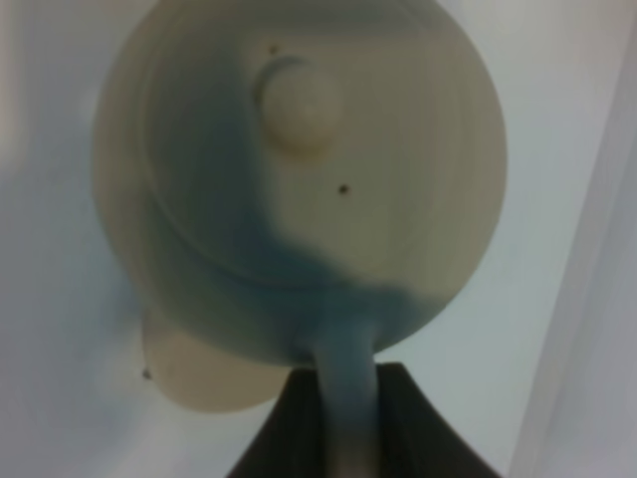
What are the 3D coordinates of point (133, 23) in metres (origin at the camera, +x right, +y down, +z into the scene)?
(-0.056, -0.065, 0.184)

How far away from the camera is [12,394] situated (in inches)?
8.00

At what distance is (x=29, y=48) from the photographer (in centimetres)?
16.8

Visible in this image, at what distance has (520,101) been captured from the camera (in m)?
0.35

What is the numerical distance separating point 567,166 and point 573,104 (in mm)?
46

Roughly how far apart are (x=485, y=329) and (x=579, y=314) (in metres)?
0.13

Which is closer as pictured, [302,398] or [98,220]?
[302,398]

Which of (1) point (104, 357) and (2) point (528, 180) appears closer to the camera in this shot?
(1) point (104, 357)

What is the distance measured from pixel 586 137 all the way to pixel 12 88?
374 mm

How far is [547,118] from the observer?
37.8 centimetres

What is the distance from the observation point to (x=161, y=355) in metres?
0.24

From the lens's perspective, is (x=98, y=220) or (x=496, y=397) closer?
(x=98, y=220)

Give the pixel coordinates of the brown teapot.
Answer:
(299, 199)

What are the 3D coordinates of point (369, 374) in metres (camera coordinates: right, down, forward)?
(0.009, 0.024, 0.108)

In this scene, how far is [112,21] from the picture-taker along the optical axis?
18.0 centimetres

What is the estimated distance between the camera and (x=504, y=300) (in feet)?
1.41

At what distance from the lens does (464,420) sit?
1.495ft

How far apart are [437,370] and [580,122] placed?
192 millimetres
